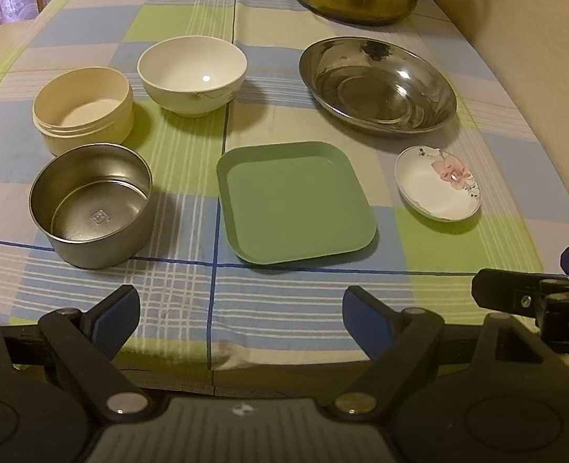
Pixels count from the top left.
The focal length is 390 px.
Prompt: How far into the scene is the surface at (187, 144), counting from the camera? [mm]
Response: ~416 mm

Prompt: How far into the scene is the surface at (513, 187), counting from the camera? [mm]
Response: ~437 mm

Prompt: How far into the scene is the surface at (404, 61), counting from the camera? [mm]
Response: ~519 mm

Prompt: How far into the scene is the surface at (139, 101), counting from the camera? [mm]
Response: ~448 mm

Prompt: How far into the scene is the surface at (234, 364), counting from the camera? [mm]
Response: ~294 mm

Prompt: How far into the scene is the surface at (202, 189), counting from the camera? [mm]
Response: ~383 mm

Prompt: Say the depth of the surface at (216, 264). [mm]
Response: ~338 mm

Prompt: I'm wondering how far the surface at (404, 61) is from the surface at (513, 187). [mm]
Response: ~240 mm

